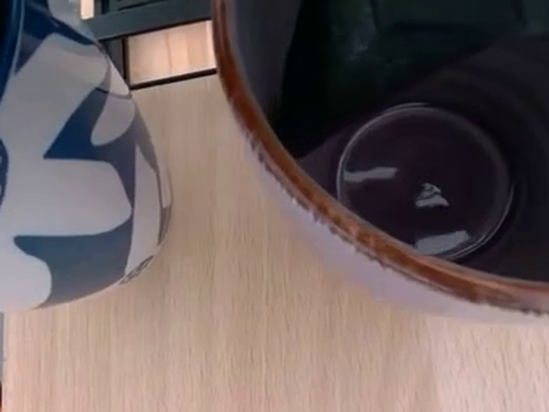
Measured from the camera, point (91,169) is 9 cm away.
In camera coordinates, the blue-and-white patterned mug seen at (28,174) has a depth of 8 cm.
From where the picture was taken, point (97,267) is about 11 cm away.
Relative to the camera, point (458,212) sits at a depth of 16 cm.
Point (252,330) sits 16 cm from the camera.
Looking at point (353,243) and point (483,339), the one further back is point (483,339).
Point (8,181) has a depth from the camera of 7 cm.
